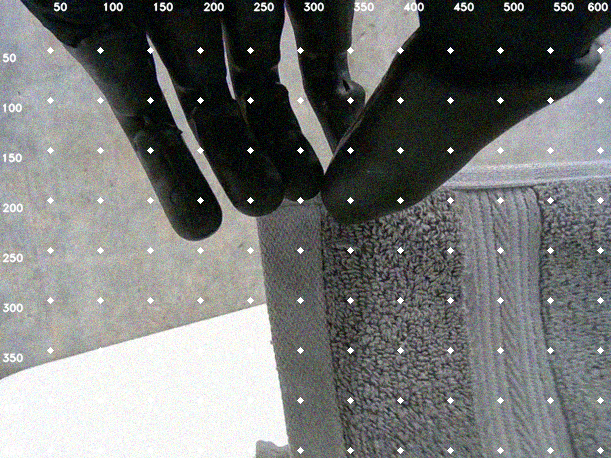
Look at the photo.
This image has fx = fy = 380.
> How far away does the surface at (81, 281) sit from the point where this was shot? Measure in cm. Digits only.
50.3
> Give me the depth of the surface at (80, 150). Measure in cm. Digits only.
49.0
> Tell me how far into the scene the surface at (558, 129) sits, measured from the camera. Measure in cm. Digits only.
82.4
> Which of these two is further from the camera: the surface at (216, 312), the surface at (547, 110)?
surface at (547, 110)
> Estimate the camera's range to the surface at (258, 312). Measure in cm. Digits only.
56.8
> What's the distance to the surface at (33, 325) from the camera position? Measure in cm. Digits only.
48.7
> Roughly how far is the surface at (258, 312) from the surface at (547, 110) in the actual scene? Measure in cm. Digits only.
74.9
